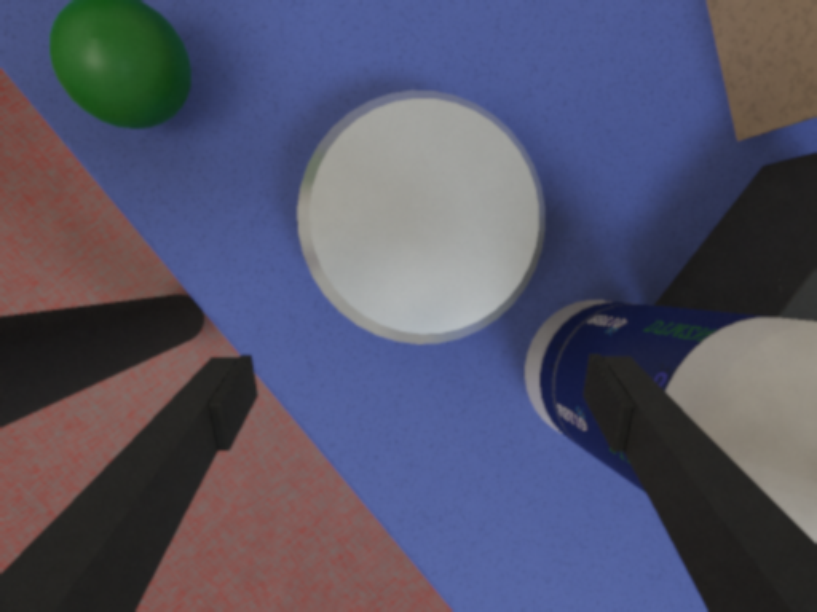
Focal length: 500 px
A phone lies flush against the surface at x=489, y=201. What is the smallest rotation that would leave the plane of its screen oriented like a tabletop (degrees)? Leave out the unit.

0

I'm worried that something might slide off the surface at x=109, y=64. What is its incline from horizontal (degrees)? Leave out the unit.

23

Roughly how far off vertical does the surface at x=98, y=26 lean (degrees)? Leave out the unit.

82

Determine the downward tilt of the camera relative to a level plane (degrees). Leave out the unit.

81

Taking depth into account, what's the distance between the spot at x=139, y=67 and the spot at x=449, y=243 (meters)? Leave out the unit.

0.107

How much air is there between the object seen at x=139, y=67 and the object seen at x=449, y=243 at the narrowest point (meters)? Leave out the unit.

0.047

